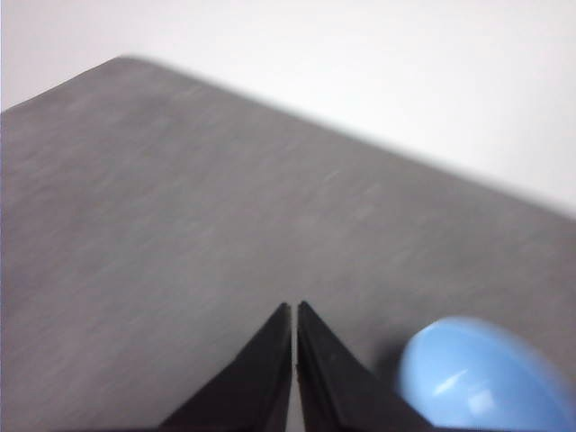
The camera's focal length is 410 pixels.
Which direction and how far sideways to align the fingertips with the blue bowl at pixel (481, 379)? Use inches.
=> right by 5.7
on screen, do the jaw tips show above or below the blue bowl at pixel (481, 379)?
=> above
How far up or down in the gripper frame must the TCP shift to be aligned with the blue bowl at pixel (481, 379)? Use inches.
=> down by 6.3
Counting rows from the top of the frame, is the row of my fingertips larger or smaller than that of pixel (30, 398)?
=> smaller
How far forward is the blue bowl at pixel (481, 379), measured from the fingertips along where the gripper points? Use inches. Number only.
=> 5.9
